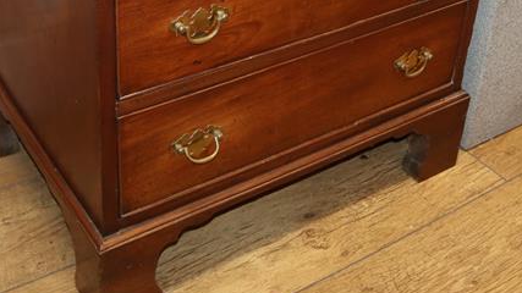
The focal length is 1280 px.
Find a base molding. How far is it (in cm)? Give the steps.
Pixel: (144, 242)
Opposite edges: (64, 216), (456, 147)
Apparent size = sqrt((456 - 64)**2 + (216 - 147)**2) = 398 px
True size ~ 57.7 cm
Depth = focal length * true size / apparent size = 1280 * 57.7 / 398 = 185.6 cm
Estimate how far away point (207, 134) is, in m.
1.788
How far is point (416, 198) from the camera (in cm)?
212.8
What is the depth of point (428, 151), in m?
2.142
